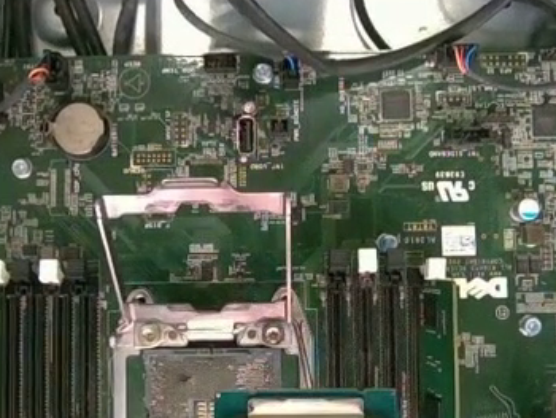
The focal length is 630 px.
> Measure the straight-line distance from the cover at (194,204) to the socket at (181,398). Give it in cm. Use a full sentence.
distance from the cover at (194,204) to the socket at (181,398) is roughly 7.3 centimeters
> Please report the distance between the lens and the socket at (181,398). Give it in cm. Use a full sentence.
From where the picture was taken, the socket at (181,398) is about 23.4 centimeters away.
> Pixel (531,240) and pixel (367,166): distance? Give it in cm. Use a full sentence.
The Euclidean distance from pixel (531,240) to pixel (367,166) measures 6.7 centimeters.
